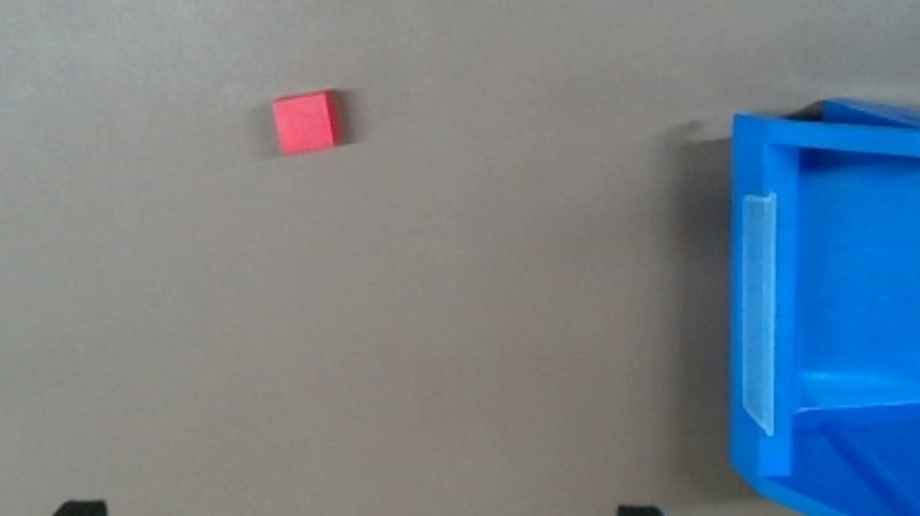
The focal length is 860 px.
width (the red cube) (inches) = 1.6
